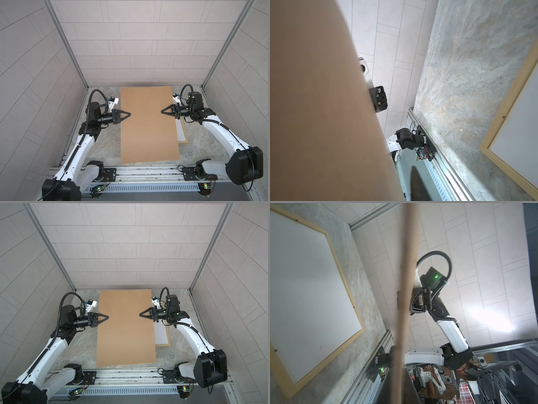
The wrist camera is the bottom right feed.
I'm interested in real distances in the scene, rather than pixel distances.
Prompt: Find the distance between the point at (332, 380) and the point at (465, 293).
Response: They're about 83.9 cm apart.

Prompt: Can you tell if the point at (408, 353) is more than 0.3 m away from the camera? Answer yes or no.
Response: Yes

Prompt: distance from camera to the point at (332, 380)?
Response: Its depth is about 32.1 cm.

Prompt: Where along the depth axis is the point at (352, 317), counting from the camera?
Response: Around 49.6 cm.

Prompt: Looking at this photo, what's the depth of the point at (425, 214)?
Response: Close to 73.4 cm.

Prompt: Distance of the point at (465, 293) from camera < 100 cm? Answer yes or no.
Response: Yes

